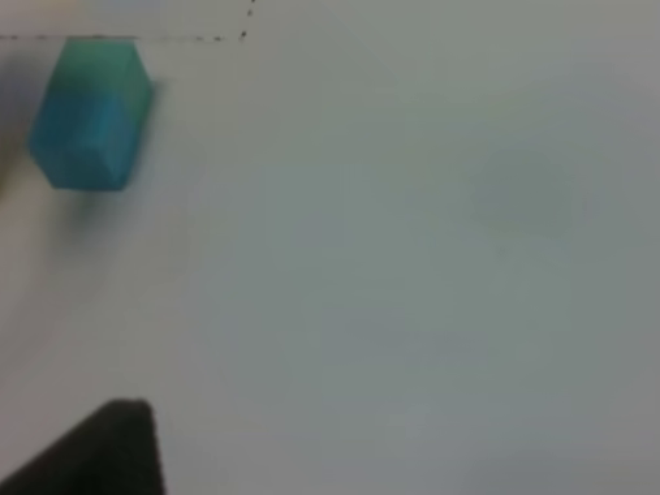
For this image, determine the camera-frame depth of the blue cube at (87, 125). Its depth is about 42.3 centimeters.
